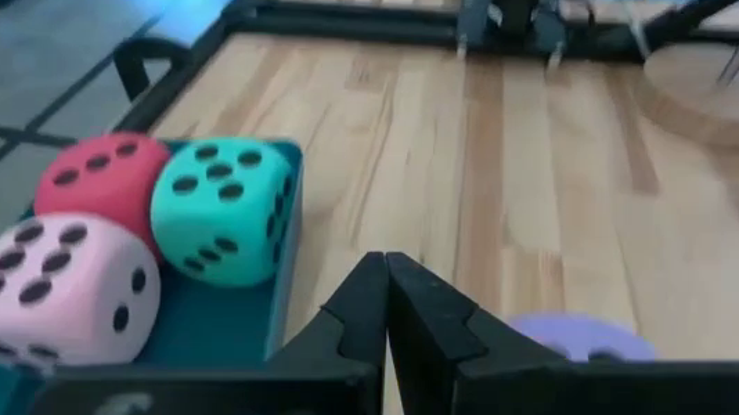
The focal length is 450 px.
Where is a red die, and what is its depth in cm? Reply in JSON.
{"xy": [100, 177], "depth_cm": 29.7}
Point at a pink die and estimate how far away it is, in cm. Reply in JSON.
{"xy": [60, 289], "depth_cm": 23.7}
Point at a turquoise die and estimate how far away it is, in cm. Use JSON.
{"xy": [226, 181], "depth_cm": 29.0}
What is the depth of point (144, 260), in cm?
29.2
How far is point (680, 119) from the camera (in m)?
0.417
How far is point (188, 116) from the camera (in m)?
0.484
